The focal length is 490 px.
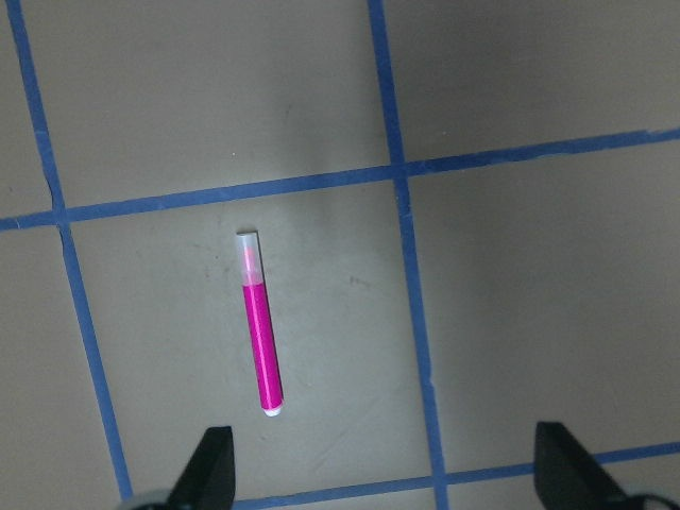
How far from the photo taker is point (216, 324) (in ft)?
1.192

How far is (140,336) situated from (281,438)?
13.1cm

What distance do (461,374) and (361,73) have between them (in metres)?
0.230

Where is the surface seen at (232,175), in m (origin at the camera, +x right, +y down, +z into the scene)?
(-0.078, -0.057, 0.345)

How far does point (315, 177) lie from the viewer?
34.7 centimetres

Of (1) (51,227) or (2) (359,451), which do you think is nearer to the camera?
(1) (51,227)

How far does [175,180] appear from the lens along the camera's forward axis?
34.5cm

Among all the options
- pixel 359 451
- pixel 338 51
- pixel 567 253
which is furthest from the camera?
pixel 359 451

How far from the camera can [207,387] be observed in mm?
372

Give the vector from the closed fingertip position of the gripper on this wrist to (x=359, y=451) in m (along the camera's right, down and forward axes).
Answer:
(0.001, 0.093, 0.222)

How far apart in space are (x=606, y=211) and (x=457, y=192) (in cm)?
10.9

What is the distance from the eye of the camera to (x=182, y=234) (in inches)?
13.86

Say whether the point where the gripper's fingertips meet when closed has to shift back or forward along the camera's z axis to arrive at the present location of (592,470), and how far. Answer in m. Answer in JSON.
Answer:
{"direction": "back", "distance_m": 0.045}

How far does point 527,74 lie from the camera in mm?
337

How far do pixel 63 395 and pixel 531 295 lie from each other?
0.359 meters

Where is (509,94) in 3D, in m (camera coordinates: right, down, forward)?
(0.115, -0.112, 0.339)

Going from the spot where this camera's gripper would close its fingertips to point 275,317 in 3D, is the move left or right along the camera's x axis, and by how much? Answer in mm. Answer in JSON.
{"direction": "left", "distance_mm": 62}

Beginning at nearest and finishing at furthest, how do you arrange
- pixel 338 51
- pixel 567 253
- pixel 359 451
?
pixel 338 51
pixel 567 253
pixel 359 451

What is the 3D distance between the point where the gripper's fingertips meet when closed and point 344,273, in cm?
20.4

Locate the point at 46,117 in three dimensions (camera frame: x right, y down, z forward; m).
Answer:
(-0.203, -0.096, 0.337)

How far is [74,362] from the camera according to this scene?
0.368 metres

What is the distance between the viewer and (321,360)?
1.213ft

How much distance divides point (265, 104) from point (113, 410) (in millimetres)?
255

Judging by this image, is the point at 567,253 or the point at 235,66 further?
the point at 567,253

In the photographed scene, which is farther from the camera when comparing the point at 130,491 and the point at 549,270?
the point at 130,491

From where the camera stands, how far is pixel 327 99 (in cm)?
33.8

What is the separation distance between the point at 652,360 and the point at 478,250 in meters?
0.162
